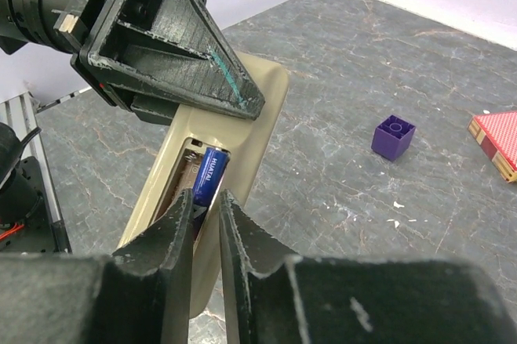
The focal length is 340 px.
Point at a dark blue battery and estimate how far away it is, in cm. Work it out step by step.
Position in the image: (210, 173)
Opposite edges: (199, 206), (218, 149)
Span in pixels = √((218 - 199)² + (206 - 149)²) = 60 px
Physical span ≈ 2.7 cm
Depth = focal length × physical span / span in pixels = 340 × 2.7 / 60 = 15.3 cm
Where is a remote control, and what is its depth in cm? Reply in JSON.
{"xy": [267, 109], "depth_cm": 16.4}
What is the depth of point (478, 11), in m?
0.561
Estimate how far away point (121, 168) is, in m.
0.494
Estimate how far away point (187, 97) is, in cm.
15.7
